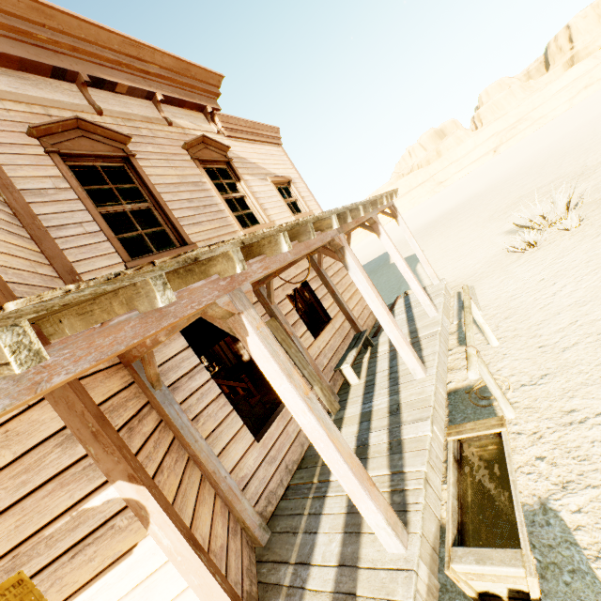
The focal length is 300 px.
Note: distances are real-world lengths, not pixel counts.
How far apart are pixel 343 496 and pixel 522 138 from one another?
96127 mm

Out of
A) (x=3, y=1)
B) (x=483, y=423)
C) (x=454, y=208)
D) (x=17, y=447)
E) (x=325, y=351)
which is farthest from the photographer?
(x=454, y=208)

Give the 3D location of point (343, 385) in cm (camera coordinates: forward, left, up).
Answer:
(628, -89, -178)

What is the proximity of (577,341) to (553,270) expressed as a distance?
9.48ft

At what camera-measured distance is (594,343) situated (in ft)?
12.9

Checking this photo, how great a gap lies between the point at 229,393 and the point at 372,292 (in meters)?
2.69

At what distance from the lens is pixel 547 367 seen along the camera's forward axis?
4023 mm

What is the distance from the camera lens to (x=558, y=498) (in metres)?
2.62

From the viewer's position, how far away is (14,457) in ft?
7.27

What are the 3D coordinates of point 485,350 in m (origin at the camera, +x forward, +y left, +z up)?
(5.19, -3.20, -0.87)

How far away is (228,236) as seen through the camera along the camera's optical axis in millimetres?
5754

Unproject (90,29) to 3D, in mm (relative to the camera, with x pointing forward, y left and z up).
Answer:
(4668, 3260, 4208)

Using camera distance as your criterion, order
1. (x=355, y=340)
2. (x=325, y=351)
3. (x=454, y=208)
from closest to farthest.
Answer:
(x=325, y=351) < (x=355, y=340) < (x=454, y=208)

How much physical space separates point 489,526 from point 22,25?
7822mm

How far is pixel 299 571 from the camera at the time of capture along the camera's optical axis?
296 cm

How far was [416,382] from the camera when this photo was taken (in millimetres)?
4738

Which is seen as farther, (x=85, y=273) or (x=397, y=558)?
(x=85, y=273)

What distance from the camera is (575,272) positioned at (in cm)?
573

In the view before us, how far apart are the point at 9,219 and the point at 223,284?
2.64 meters

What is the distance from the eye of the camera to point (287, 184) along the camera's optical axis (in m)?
8.84

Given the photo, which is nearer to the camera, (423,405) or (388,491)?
(388,491)

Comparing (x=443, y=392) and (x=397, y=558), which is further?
(x=443, y=392)

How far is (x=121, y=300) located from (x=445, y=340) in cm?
598
